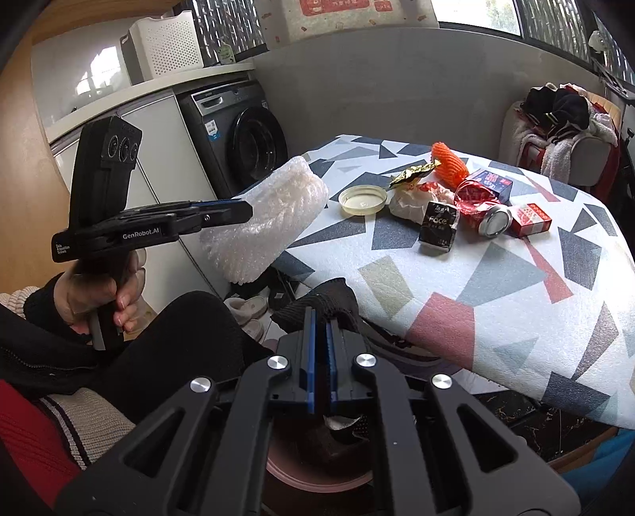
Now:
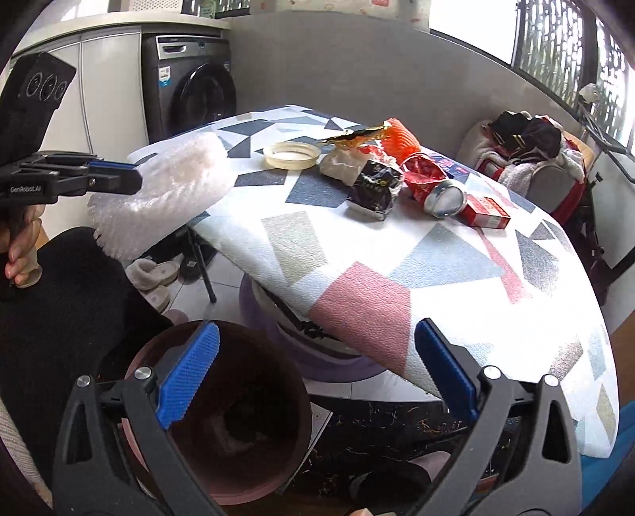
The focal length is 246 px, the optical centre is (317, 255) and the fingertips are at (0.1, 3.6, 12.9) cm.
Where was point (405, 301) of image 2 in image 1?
[470, 317]
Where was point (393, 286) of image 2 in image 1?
[461, 307]
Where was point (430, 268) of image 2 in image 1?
[487, 286]
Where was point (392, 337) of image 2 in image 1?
[463, 345]
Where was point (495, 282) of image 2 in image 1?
[539, 286]
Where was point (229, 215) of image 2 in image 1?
[332, 269]
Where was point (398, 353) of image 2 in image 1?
[467, 355]
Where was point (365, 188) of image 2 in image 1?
[431, 228]
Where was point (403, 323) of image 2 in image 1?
[470, 333]
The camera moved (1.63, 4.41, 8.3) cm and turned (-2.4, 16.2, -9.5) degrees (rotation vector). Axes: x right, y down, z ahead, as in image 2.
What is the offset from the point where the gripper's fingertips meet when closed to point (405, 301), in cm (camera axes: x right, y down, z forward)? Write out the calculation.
Match in image 1: (470, 317)
Lens distortion: too large to triangulate
Depth by eye ≈ 19.3 cm
Right of the camera ≈ 7.3 cm
Down from the camera ≈ 3.9 cm
From the fingertips = (right, down, depth) − fingertips = (7.3, 3.9, 19.3) − (0.1, 3.6, 12.9) = (7.2, 0.3, 6.4) cm
Is that point where the fingertips would close? no
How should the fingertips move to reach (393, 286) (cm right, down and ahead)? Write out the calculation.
Match in image 1: (461, 307)
Lens distortion: too large to triangulate
Depth by eye ≈ 20.4 cm
Right of the camera ≈ 6.5 cm
Down from the camera ≈ 2.7 cm
From the fingertips = (right, down, depth) − fingertips = (6.5, 2.7, 20.4) − (0.1, 3.6, 12.9) = (6.4, -0.9, 7.5) cm
Is that point where the fingertips would close? no
